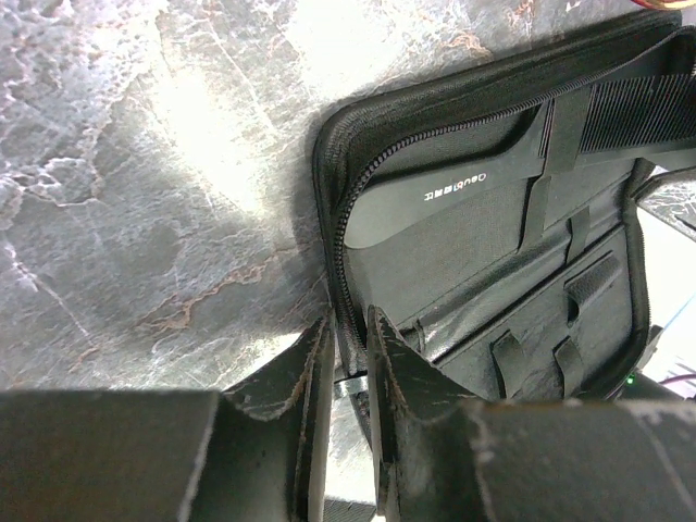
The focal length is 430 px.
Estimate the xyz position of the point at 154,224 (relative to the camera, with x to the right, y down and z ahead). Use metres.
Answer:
(-0.047, -0.009, 0.100)

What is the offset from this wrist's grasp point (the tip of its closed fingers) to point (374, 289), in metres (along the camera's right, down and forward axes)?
(0.009, -0.009, 0.004)

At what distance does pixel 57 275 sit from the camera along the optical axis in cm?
9.2

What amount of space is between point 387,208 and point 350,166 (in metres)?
0.02

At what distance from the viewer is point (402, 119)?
0.12 m

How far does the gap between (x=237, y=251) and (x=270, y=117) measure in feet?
0.12

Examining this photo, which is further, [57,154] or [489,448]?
[57,154]

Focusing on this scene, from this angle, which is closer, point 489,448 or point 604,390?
point 489,448

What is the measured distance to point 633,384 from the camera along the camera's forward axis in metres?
0.49

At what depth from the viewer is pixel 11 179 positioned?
0.08 metres

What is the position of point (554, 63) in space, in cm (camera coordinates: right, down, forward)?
(7.2, -7.2, 15.3)

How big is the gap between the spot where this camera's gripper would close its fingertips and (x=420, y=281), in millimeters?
35

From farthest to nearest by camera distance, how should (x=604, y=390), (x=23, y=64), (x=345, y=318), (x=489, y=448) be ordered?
(x=604, y=390) → (x=345, y=318) → (x=23, y=64) → (x=489, y=448)

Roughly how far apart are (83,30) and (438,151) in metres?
0.10

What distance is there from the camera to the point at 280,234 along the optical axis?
124mm

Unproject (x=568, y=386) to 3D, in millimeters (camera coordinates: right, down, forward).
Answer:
(135, 78, 266)

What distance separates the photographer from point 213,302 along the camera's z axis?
0.393 ft

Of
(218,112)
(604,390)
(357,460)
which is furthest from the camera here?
(604,390)

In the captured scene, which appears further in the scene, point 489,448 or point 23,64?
point 23,64

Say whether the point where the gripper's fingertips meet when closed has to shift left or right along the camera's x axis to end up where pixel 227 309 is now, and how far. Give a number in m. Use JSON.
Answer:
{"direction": "left", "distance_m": 0.035}

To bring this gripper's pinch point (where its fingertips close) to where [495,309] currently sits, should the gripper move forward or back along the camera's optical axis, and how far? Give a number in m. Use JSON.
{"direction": "forward", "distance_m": 0.061}

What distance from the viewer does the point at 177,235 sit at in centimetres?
10.5

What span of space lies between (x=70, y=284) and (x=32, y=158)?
0.094 feet

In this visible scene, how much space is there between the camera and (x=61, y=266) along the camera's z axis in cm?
9.2

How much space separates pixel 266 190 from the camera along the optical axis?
0.12m

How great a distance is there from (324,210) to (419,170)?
0.109 ft

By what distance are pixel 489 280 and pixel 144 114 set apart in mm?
160
